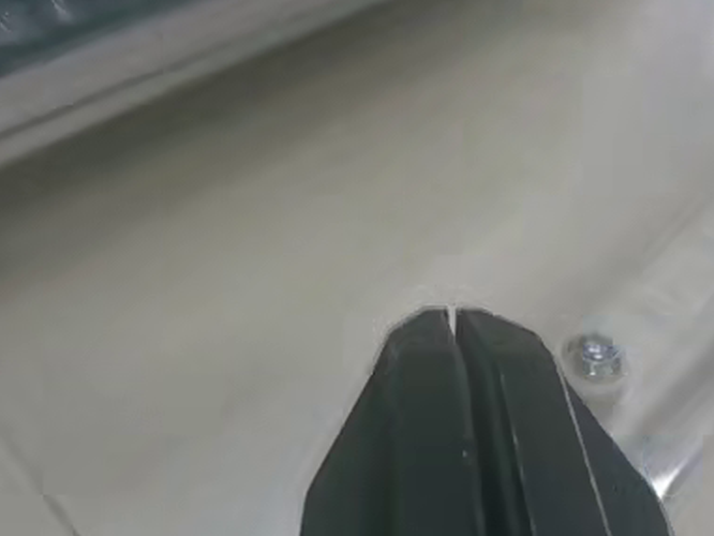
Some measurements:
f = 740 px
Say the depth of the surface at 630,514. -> Somewhere near 6.1 centimetres.
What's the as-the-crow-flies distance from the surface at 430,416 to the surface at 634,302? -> Roughly 9.2 centimetres in a straight line.
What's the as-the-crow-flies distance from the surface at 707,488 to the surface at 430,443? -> They're about 8.0 centimetres apart.
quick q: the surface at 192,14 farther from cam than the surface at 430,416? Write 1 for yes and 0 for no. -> 1
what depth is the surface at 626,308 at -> Roughly 14.4 centimetres.
